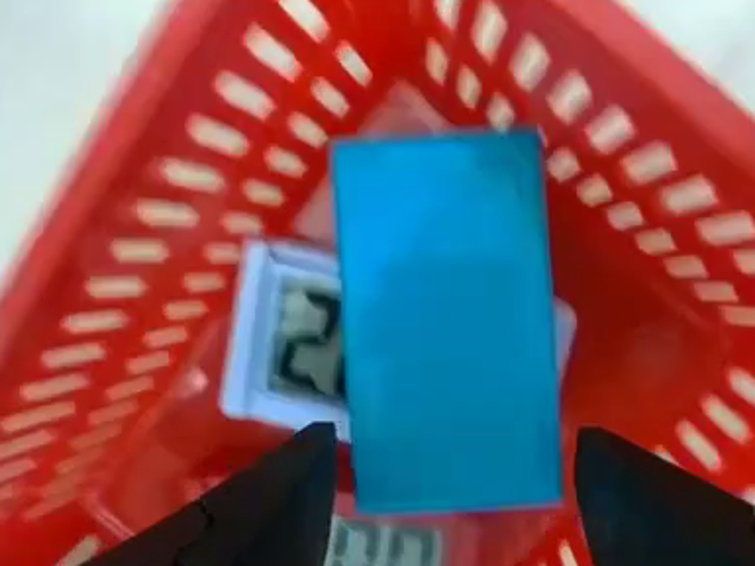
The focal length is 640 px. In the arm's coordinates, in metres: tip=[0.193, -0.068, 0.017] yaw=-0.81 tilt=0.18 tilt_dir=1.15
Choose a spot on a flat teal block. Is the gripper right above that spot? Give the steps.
Flat teal block: at (446, 318)
Going straight down, the gripper lands at: (452, 452)
Gap right in the picture ≈ -0.001 m
Gap up in the picture ≈ 0.023 m
Picture right, in the arm's axes = (cos(yaw), sin(yaw)) = (cos(-0.81), sin(-0.81)) = (0.689, -0.724)
Picture up, in the arm's axes = (-sin(yaw), cos(yaw)) = (0.724, 0.689)
Move = gap right × picture right + gap up × picture up = -0.001 × (0.689, -0.724) + 0.023 × (0.724, 0.689) = (0.016, 0.017) m
New position = tip + move = (0.193, -0.068) + (0.016, 0.017) = (0.209, -0.051) m
Length of the move = √(0.016² + 0.017²) = 0.023 m
Lined up (within 0.02 m)? 0.023 ≥ 0.02, so no
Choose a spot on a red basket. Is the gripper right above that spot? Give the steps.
Red basket: at (703, 237)
Going straight down, the gripper lands at: (452, 452)
Gap right in the picture ≈ 0.037 m
Gap up in the picture ≈ 0.037 m
Picture right, in the arm's axes = (cos(yaw), sin(yaw)) = (cos(-0.81), sin(-0.81)) = (0.689, -0.724)
Picture up, in the arm's axes = (-sin(yaw), cos(yaw)) = (0.724, 0.689)
Move = gap right × picture right + gap up × picture up = 0.037 × (0.689, -0.724) + 0.037 × (0.724, 0.689) = (0.052, -0.001) m
New position = tip + move = (0.193, -0.068) + (0.052, -0.001) = (0.245, -0.069) m
Length of the move = √(0.052² + (-0.001)²) = 0.052 m
Lined up (within 0.02 m)? 0.052 ≥ 0.02, so no
